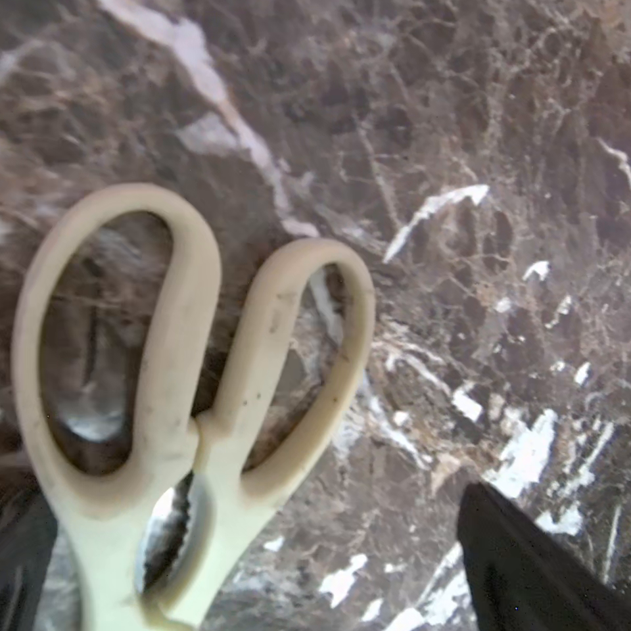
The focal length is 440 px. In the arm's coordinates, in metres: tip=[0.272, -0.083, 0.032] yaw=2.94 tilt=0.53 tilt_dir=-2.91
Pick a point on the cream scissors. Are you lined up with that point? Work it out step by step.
Cream scissors: at (175, 430)
Where the gripper would land: (226, 465)
Error right in the picture ≈ -0.012 m
Error up in the picture ≈ 0.015 m
Picture right, in the arm's axes = (cos(yaw), sin(yaw)) = (cos(2.94), sin(2.94)) = (-0.980, 0.200)
Picture up, in the arm's axes = (-sin(yaw), cos(yaw)) = (-0.200, -0.980)
Move = error right * picture right + error up * picture up = -0.012 * (-0.980, 0.200) + 0.015 * (-0.200, -0.980) = (0.009, -0.017) m
Goal = tip + move = (0.272, -0.083) + (0.009, -0.017) = (0.281, -0.100) m
Length of the move = sqrt(0.009^2 + (-0.017)^2) = 0.019 m
Lined up (within 0.02 m)? 0.019 < 0.02, so yes
